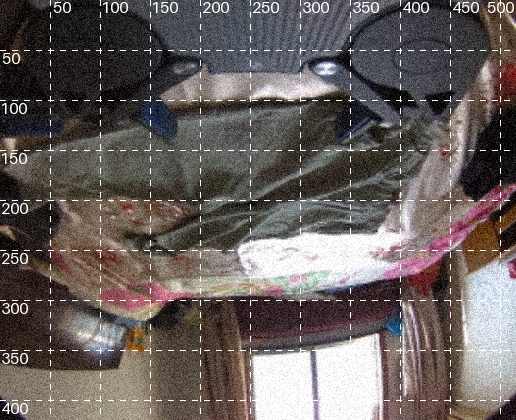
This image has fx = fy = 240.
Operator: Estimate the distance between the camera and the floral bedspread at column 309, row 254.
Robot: about 708 millimeters
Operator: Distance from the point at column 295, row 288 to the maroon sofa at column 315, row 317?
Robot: about 1149 millimeters
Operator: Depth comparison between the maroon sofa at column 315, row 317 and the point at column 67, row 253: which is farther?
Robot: the maroon sofa at column 315, row 317
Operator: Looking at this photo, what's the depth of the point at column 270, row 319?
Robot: about 2043 millimeters
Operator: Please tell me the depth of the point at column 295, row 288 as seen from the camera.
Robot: about 1169 millimeters
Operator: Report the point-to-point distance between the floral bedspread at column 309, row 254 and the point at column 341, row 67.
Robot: about 697 millimeters
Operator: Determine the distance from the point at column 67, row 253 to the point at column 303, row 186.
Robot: about 761 millimeters
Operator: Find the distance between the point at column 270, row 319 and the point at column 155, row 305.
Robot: about 1148 millimeters
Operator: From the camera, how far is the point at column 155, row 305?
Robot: about 1325 millimeters
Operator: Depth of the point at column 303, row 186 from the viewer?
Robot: about 376 millimeters
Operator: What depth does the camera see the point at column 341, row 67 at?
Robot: about 61 millimeters
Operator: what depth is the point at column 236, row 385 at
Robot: about 1727 millimeters
